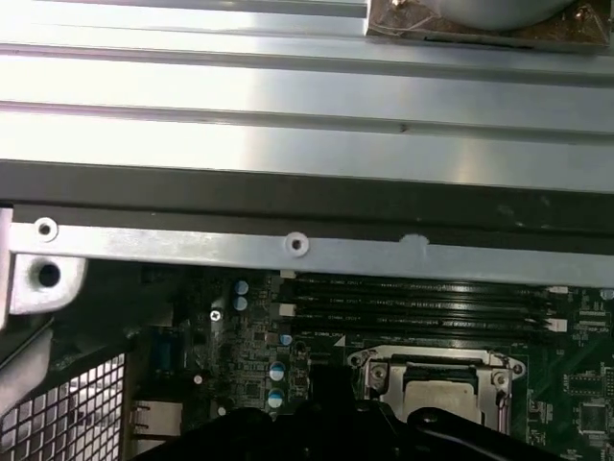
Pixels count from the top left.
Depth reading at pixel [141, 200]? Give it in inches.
3
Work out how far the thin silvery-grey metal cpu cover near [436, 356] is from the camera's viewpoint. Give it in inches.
9
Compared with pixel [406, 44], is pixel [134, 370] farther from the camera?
no
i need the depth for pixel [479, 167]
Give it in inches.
10
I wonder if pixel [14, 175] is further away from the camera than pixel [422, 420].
no
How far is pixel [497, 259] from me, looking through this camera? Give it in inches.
3
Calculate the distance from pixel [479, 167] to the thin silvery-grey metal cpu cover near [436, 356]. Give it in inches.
5
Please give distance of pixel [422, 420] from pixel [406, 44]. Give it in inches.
9
